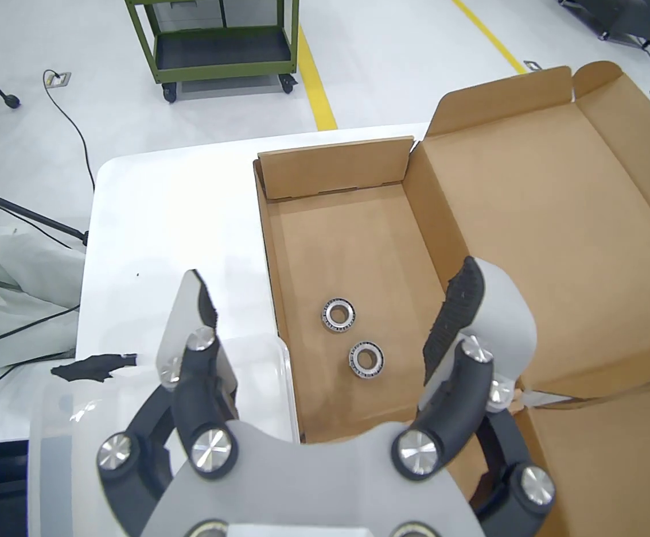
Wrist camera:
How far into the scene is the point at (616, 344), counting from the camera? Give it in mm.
236
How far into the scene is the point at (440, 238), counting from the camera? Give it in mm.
332
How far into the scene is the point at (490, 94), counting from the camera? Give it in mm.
307
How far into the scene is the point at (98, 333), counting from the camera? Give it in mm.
305
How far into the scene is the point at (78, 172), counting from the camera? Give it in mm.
1056
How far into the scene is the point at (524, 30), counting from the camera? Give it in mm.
1866
